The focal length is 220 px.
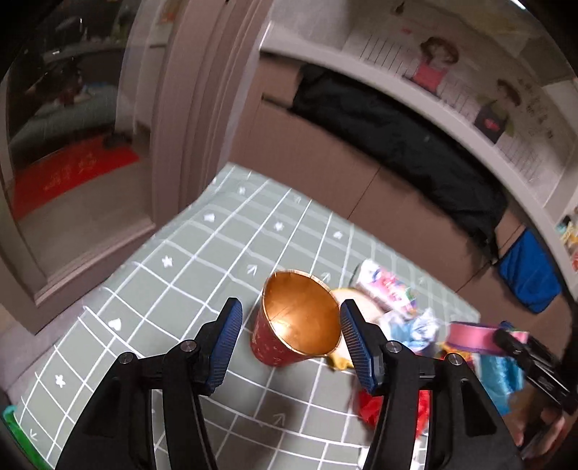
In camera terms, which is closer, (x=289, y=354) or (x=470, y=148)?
(x=289, y=354)

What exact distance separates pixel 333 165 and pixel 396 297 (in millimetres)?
439

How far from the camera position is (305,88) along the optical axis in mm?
518

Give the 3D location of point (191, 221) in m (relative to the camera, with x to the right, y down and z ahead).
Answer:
(-0.138, -0.032, 0.291)

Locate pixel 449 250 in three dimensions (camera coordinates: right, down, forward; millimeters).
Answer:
(462, 16, 525)

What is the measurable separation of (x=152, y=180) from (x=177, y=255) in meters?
0.502

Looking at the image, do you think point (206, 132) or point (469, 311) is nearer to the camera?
point (469, 311)

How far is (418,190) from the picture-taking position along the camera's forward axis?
1.663 ft

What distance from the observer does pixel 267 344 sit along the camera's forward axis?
0.515 feet

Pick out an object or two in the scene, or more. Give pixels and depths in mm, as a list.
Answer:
- table [202,260]: 251 mm
- red cup [289,333]: 204 mm

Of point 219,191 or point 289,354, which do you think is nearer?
point 289,354

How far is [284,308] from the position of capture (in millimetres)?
204

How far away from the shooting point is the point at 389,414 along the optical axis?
0.043m

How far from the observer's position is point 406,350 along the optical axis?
2.74 inches

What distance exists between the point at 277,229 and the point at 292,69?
1.739 ft

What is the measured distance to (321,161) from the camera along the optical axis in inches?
24.40

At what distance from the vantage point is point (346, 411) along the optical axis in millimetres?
179

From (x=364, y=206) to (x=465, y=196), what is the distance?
0.991ft
